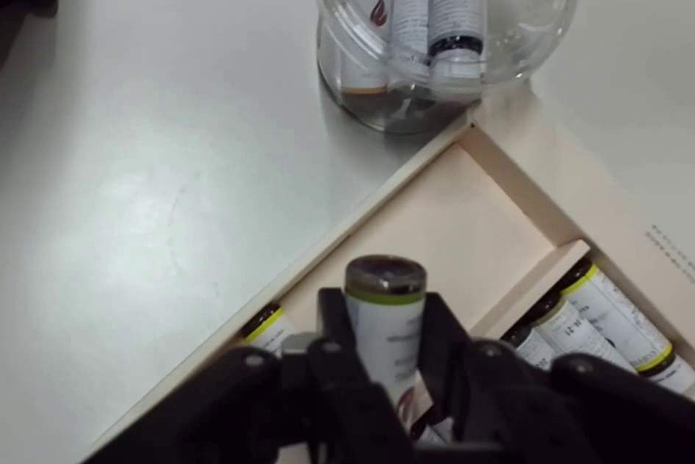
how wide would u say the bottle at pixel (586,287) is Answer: Roughly 21 mm.
